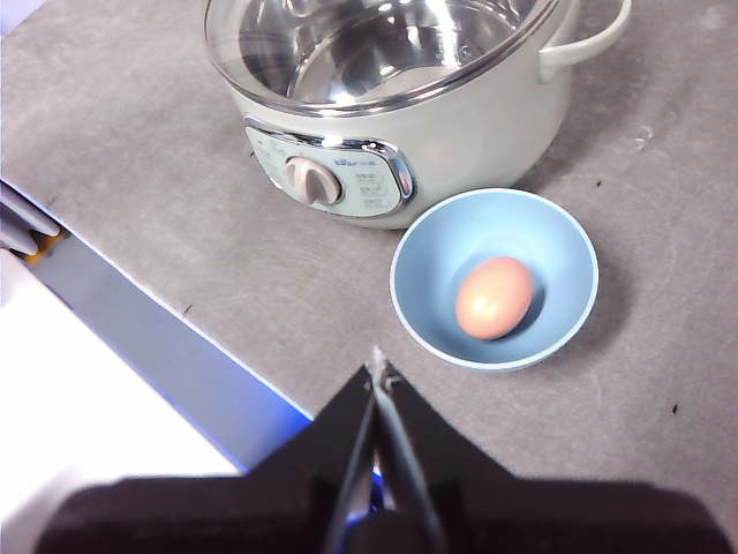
In the actual world, the spot at (376,158) is how far from the spot at (262,272), in m?
Answer: Best guess: 0.157 meters.
In the actual world, the spot at (408,502) is how far from the brown egg at (495,296), in m?
Answer: Best guess: 0.243 meters.
In the actual world, the spot at (668,306) is how far from the spot at (218,129), in m?
Answer: Best guess: 0.416 meters.
In the actual world, the spot at (283,330) is how far from the spot at (311,176), in m?
Answer: Best guess: 0.122 meters.
Can you tell how much farther the camera is from the spot at (218,129) than from the spot at (408,502), in m?
Answer: 0.420 meters.
Please report the distance between the lens and the spot at (311,176). (Unit: m)
Answer: Somewhere near 0.330 meters.
What is the distance between the camera and the brown egg at (495,296), in m?
Answer: I'd say 0.320 meters.
